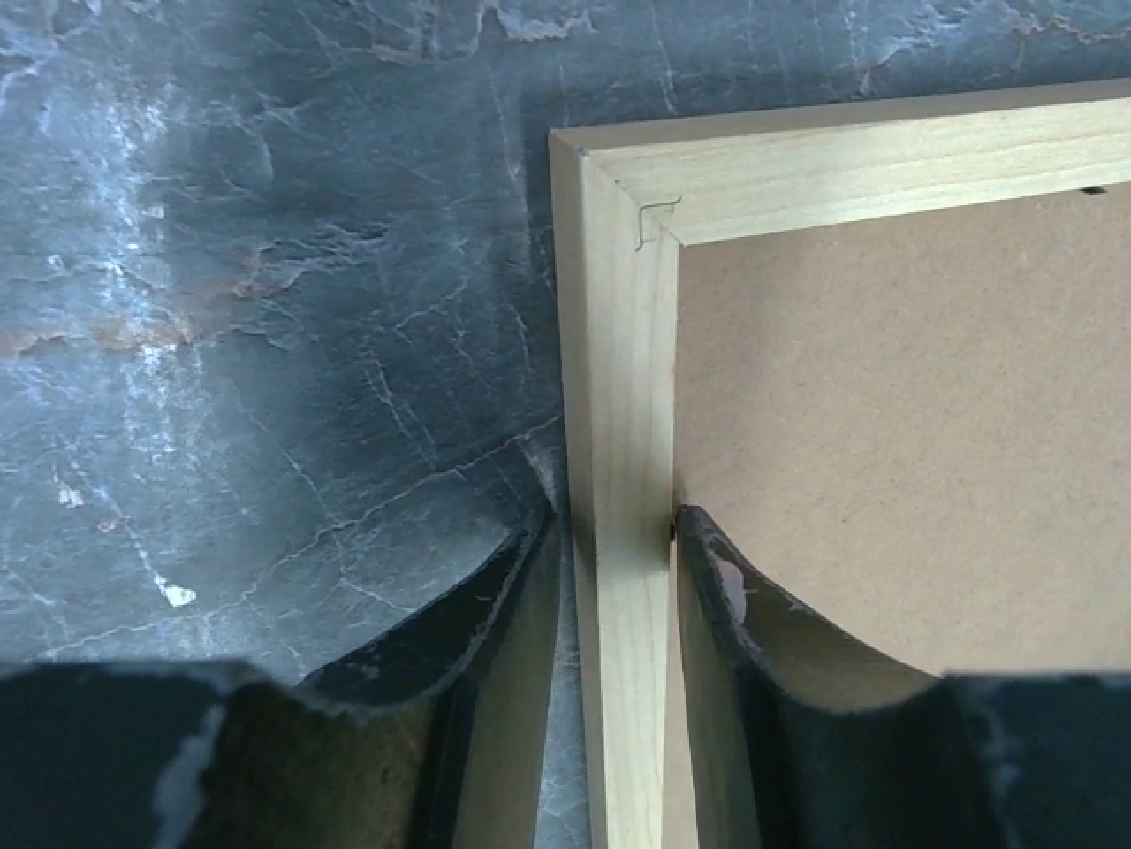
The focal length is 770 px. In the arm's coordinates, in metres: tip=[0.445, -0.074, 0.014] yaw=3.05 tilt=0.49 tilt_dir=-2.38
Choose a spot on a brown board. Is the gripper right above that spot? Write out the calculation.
Brown board: pixel (1020, 393)
Spot straight below the gripper: (613, 522)
Error right in the picture ≈ 0.098 m
Error up in the picture ≈ 0.010 m
Picture right, in the arm's axes = (cos(yaw), sin(yaw)) = (cos(3.05), sin(3.05)) = (-0.996, 0.091)
Picture up, in the arm's axes = (-sin(yaw), cos(yaw)) = (-0.091, -0.996)
Move = error right × picture right + error up × picture up = 0.098 × (-0.996, 0.091) + 0.010 × (-0.091, -0.996) = (-0.099, -0.001) m
Goal = tip + move = (0.445, -0.074) + (-0.099, -0.001) = (0.346, -0.075) m
Length of the move = √((-0.099)² + (-0.001)²) = 0.099 m
Lined up (within 0.02 m)? 0.099 ≥ 0.02, so no
